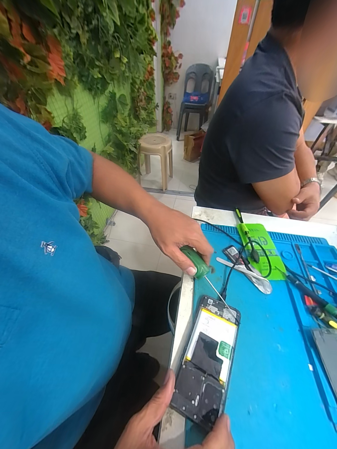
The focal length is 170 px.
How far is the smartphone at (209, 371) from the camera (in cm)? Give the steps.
Opposite edges: (219, 300), (193, 422)
Physical size across the line of sight ≈ 19.5 cm
Size in the image = √((219 - 193)² + (422 - 300)²) = 125 px
Depth = focal length · physical size / size in the image = 170 · 19.5 / 125 = 26.5 cm
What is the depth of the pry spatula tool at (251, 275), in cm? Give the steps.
Opposite edges: (217, 257), (270, 293)
Physical size across the line of sight ≈ 13.5 cm
Size in the image = √((270 - 217)² + (293 - 257)²) = 64 px
Depth = focal length · physical size / size in the image = 170 · 13.5 / 64 = 35.9 cm
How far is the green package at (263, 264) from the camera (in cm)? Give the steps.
Opposite edges: (247, 223), (275, 280)
Physical size across the line of sight ≈ 14.7 cm
Size in the image = √((275 - 247)² + (280 - 223)²) = 64 px
Depth = focal length · physical size / size in the image = 170 · 14.7 / 64 = 39.0 cm
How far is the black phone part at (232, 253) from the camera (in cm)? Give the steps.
Opposite edges: (227, 246), (243, 265)
Physical size across the line of sight ≈ 5.5 cm
Size in the image = √((243 - 227)² + (265 - 246)²) = 25 px
Depth = focal length · physical size / size in the image = 170 · 5.5 / 25 = 37.4 cm
